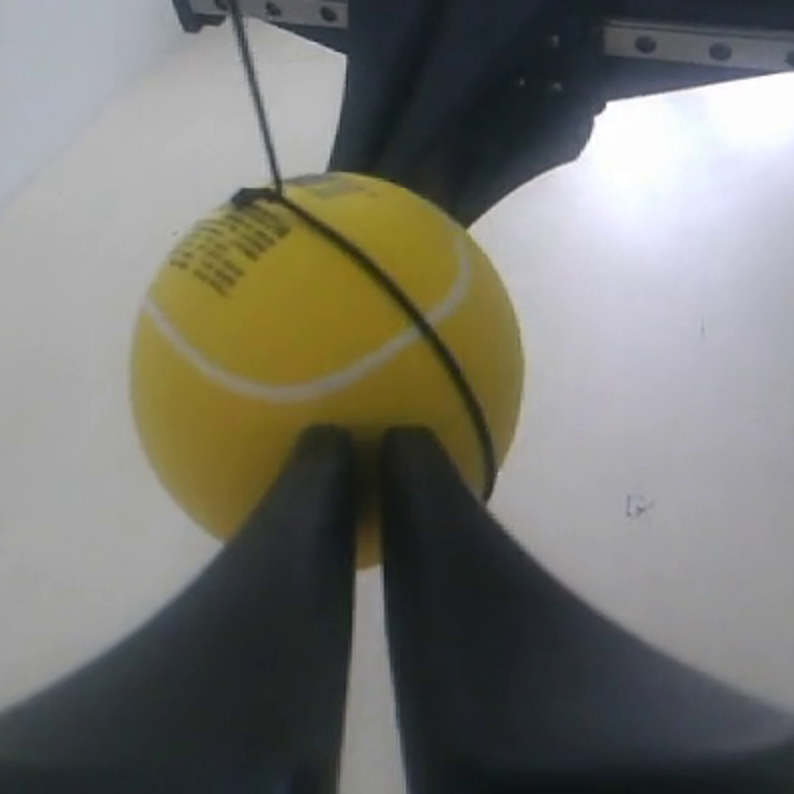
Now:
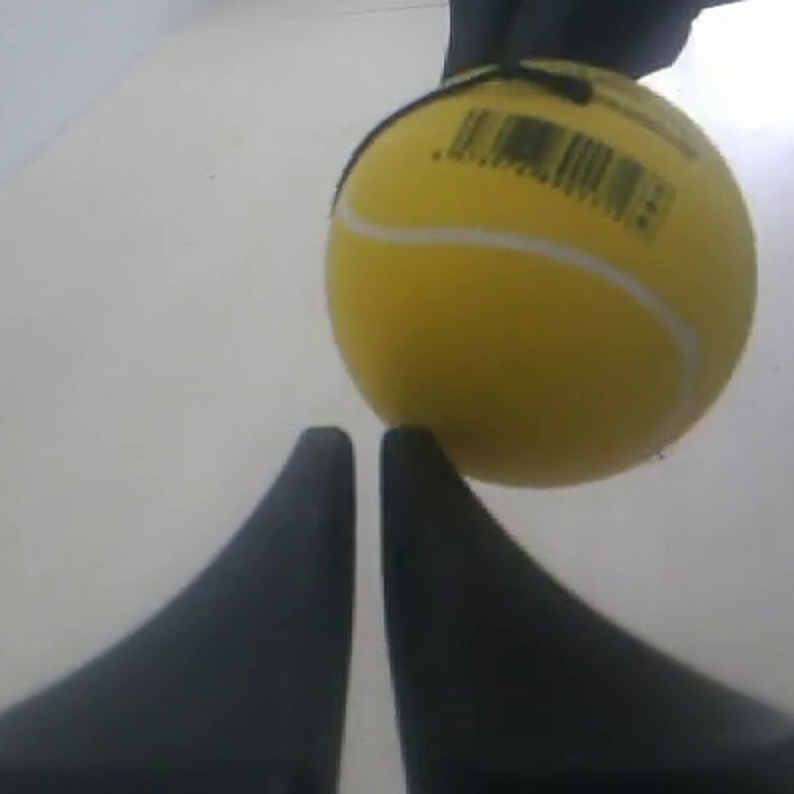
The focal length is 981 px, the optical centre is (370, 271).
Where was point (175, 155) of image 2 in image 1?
[130, 225]
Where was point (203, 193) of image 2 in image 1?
[159, 263]
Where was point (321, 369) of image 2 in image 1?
hidden
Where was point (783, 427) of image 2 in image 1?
[764, 474]
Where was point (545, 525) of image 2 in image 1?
hidden
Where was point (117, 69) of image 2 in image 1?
[68, 140]
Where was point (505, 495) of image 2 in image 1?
hidden
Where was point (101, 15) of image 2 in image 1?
[48, 88]
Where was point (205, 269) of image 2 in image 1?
hidden
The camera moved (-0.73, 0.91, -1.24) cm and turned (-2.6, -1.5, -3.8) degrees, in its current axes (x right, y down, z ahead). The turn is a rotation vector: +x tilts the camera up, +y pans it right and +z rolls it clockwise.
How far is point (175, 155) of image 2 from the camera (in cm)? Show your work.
Same point in image 1: (130, 225)
Lens distortion: small
Without the rotation = (130, 225) rotated by (2.6, 1.5, 3.8) degrees = (161, 166)
Parallax in x = 161 - 175 = -14 px
Pixels from centre = 161 - 370 = -209 px
Depth = (focal length * move right - pixels from centre * move ahead) / parallax = (981 * (-0.73) - (-209) * (-1.24)) / (-14) = (-716.13 - 259.16) / (-14) = -975.29 / (-14) = 69.7 cm
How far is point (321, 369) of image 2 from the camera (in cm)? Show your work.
Same point in image 1: hidden, so can't triangulate
Estimated depth ~ 47.4 cm
